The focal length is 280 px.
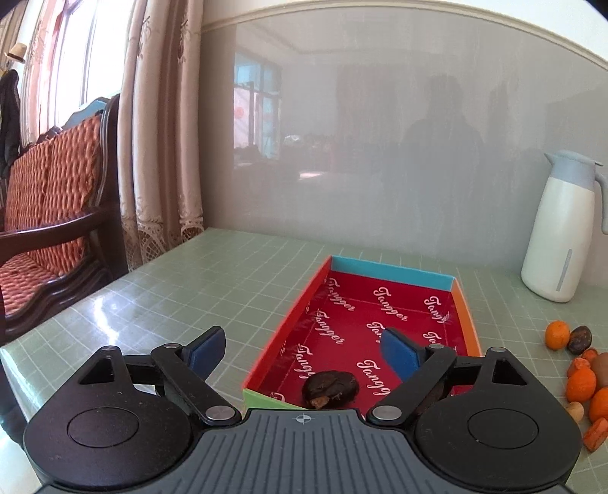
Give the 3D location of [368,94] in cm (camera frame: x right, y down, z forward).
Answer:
(12.8, -33.4, 48.1)

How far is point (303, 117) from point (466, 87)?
13.62 inches

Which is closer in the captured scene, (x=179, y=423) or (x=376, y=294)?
(x=179, y=423)

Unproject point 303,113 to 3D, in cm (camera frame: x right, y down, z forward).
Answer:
(0.0, -31.3, 53.7)

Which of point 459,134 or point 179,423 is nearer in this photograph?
point 179,423

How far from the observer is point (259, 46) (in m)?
0.505

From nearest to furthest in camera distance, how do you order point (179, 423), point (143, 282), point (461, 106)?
point (179, 423), point (143, 282), point (461, 106)

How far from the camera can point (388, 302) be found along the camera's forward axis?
0.361 metres

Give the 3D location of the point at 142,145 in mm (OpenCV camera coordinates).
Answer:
(-355, -259, 514)

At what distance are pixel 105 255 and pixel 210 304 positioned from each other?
50.3cm

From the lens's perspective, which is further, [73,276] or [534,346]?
[73,276]

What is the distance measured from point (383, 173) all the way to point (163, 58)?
570mm

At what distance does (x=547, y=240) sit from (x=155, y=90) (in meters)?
0.838

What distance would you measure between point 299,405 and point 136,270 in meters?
0.360

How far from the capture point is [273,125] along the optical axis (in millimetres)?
568

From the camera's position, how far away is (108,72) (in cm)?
78.3

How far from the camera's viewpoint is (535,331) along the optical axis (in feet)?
0.969

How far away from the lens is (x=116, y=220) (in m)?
0.619

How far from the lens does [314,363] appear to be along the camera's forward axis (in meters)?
0.264

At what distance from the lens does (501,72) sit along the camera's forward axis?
1.177ft

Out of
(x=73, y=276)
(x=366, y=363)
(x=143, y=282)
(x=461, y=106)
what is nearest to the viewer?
(x=366, y=363)

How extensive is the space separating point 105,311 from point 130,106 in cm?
47.4

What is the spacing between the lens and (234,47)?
1.713 feet
